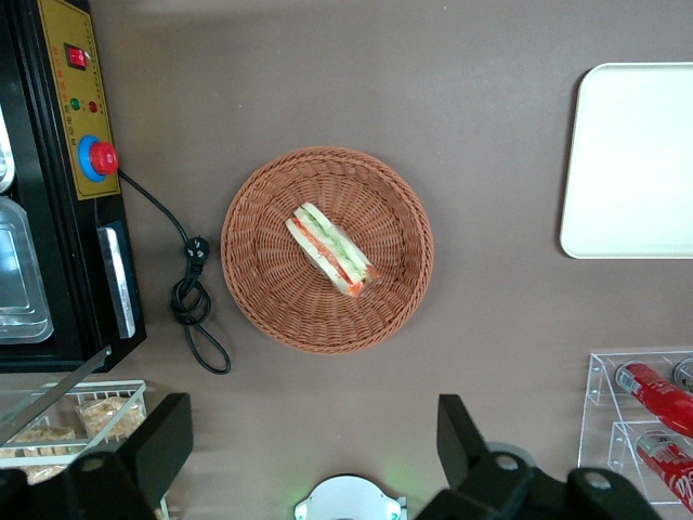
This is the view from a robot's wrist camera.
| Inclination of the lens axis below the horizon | 75° |
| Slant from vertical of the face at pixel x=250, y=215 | 32° |
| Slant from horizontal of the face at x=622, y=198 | 0° |
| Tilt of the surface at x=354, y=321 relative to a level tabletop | 41° |
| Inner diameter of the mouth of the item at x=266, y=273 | 27.5 centimeters |
